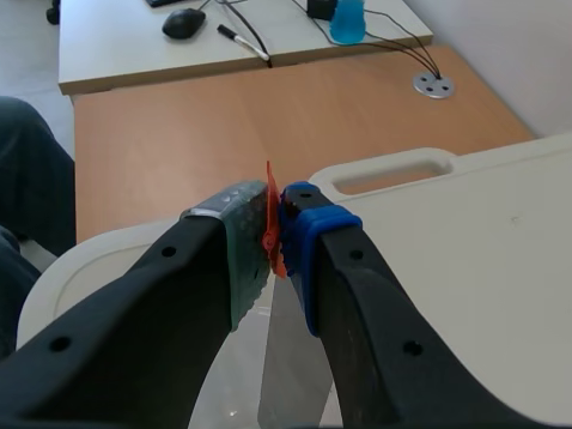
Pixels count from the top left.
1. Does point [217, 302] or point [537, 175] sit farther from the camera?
Of point [217, 302] and point [537, 175], the one sitting further away is point [537, 175].
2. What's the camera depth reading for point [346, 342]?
The estimated depth of point [346, 342] from the camera is 3.2 in.
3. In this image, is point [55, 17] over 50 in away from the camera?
Yep
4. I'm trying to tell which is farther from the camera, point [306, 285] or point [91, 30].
Of point [306, 285] and point [91, 30], the camera is farther from point [91, 30].
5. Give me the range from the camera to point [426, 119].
From where the picture was taken, point [426, 119] is about 29.0 in away.
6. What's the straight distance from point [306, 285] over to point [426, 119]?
The actual distance between point [306, 285] and point [426, 119] is close to 27.1 in.
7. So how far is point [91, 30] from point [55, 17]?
The distance from point [91, 30] to point [55, 17] is 58.9 in.
